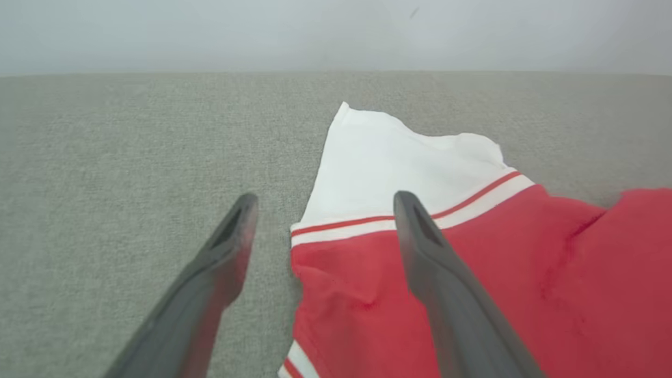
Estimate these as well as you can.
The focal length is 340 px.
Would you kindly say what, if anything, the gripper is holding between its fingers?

Nothing; the gripper is open.

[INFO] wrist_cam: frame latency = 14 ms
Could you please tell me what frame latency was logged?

14 ms

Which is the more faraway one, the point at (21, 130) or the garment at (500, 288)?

The point at (21, 130).

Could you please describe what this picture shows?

Two dark gripper fingers are open in front of a red and white piece of fabric with striped trim, lying on a grey surface with a pale area behind it.

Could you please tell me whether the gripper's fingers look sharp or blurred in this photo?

They look blurred.

